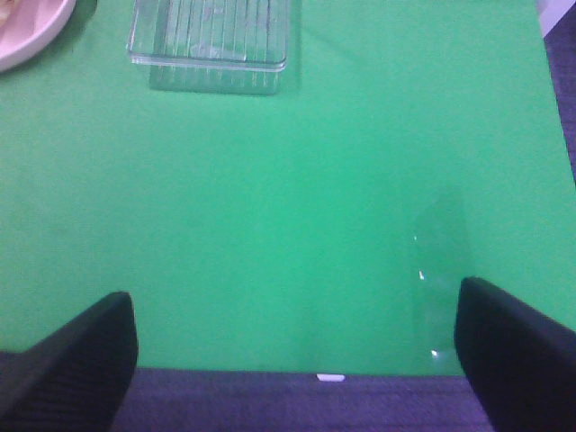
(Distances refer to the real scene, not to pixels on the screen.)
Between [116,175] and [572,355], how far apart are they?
359mm

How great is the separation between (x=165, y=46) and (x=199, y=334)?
26.5cm

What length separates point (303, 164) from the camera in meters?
0.40

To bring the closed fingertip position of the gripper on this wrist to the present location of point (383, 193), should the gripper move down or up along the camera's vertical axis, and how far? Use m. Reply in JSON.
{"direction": "up", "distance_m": 0.037}

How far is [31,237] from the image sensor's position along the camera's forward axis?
35.6 cm

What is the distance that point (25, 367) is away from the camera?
0.08m

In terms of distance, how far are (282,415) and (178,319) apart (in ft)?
0.34

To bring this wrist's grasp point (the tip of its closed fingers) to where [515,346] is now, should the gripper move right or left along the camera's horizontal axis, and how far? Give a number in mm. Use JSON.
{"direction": "right", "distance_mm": 47}

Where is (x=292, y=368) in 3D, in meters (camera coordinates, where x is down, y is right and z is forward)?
(0.124, 0.003, 0.334)

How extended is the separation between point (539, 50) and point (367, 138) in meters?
0.21

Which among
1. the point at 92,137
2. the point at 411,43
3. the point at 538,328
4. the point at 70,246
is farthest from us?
the point at 411,43

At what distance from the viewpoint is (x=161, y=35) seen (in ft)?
1.41

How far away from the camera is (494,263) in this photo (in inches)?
14.83

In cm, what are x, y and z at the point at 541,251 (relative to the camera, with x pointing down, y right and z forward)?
(4.3, 21.4, 38.4)

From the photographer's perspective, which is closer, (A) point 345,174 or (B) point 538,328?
(B) point 538,328

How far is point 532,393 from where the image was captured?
0.291 ft

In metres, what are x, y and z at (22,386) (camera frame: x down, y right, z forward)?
(0.030, -0.043, 0.074)

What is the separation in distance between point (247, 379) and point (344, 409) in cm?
7.3

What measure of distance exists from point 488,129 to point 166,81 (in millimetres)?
298

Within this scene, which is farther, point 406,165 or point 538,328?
point 406,165

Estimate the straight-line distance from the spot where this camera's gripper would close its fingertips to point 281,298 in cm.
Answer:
23.6

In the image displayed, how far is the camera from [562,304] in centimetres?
36.8

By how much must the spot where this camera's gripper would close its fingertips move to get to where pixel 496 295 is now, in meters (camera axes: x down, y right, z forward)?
(-0.009, 0.049, -0.013)

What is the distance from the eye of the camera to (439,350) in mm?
347

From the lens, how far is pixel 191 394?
31.8cm

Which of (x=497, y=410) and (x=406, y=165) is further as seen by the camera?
(x=406, y=165)

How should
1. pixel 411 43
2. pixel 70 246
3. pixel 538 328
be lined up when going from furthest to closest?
1. pixel 411 43
2. pixel 70 246
3. pixel 538 328
